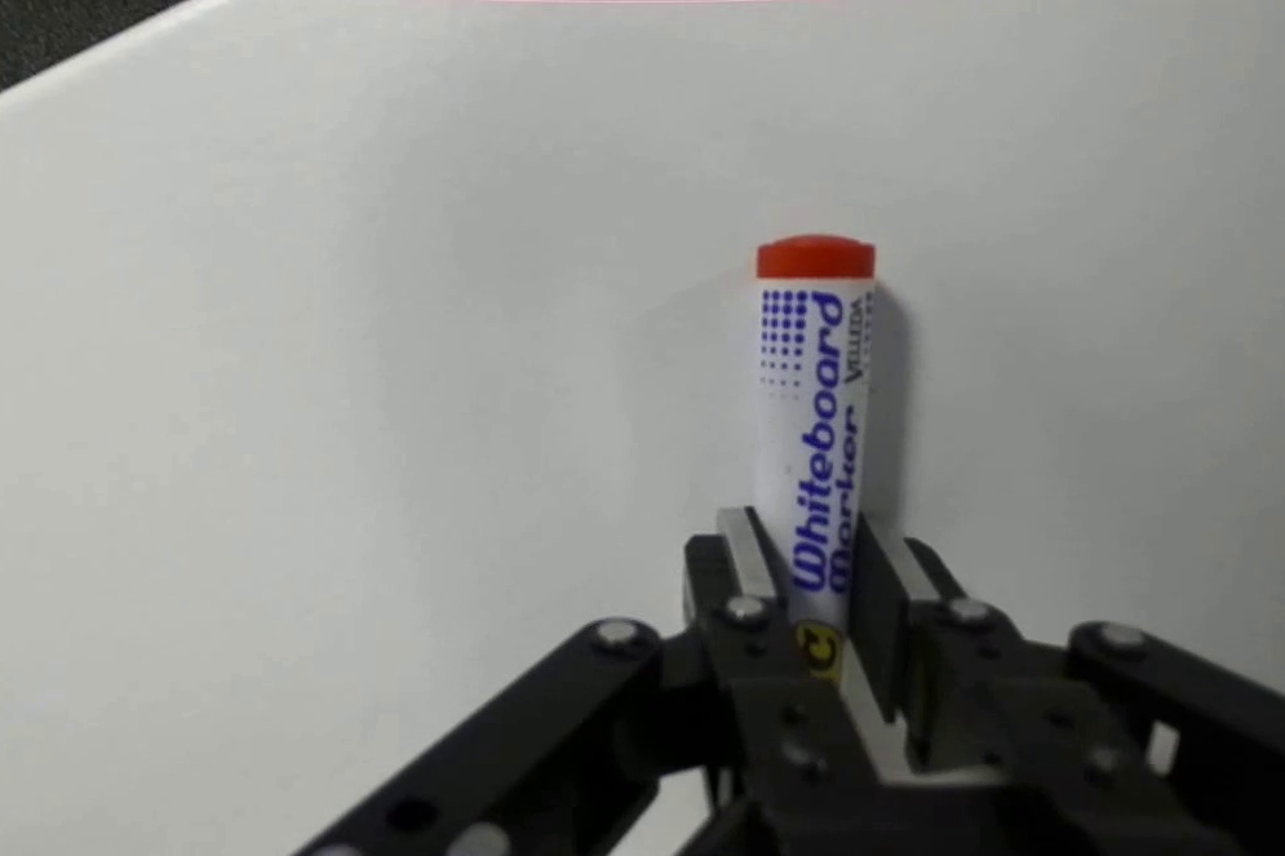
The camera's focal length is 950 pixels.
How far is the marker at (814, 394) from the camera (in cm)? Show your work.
Physical span ≈ 6.5 cm
Edge pixels: (813, 618), (816, 235)
Apparent span = √((816 - 813)² + (618 - 235)²) = 383 px
Distance = focal length · physical span / apparent span = 950 · 6.5 / 383 = 16.1 cm
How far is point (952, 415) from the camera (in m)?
0.18
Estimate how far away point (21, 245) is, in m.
0.18
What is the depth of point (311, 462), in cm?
18.9
